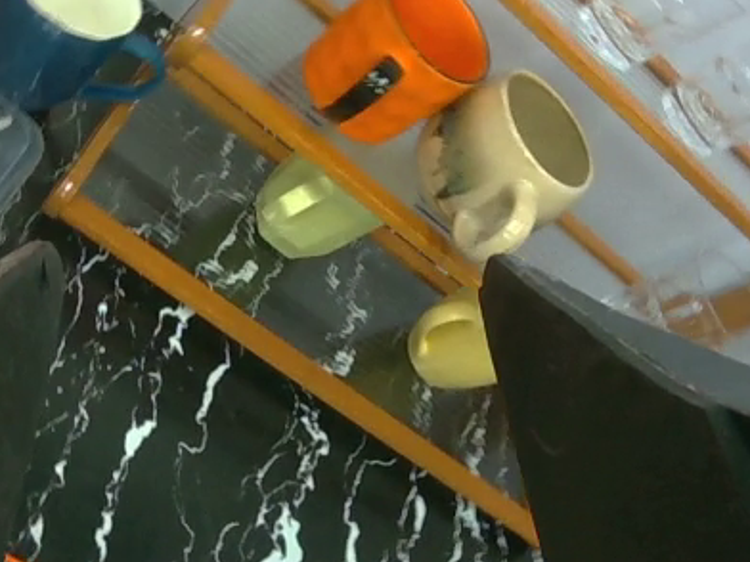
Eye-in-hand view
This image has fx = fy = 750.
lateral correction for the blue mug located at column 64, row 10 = left
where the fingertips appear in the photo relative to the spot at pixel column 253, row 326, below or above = above
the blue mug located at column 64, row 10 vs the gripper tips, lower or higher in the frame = higher
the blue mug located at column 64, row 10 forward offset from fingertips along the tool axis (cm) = 29.4
